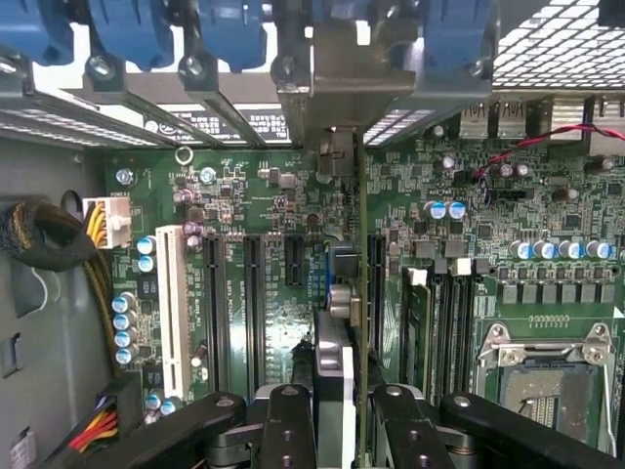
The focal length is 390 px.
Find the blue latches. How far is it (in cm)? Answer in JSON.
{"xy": [226, 33], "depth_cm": 7.0}
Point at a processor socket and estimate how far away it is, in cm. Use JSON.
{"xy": [547, 382], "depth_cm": 20.6}
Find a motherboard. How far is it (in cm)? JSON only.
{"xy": [255, 195], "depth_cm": 19.4}
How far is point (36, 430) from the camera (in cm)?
15.4
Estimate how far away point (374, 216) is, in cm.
19.6
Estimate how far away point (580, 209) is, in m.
0.20
